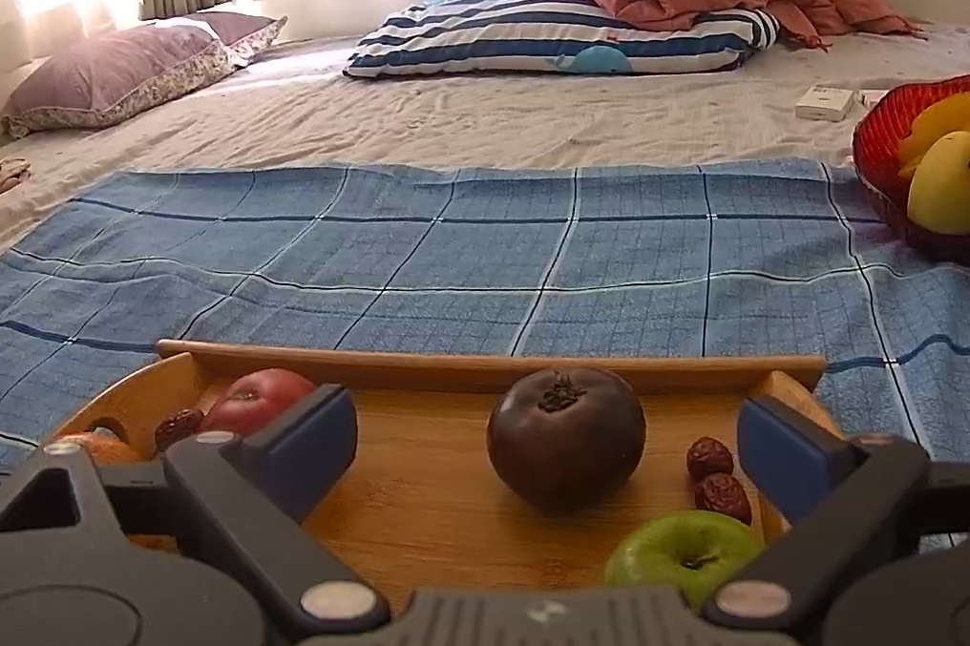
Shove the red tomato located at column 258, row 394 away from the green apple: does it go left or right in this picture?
Left.
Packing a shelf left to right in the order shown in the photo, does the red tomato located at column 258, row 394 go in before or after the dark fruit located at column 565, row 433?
Before.
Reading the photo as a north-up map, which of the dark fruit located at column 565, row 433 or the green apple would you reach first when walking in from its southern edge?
The green apple.
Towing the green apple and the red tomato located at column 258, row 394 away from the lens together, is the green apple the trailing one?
Yes.
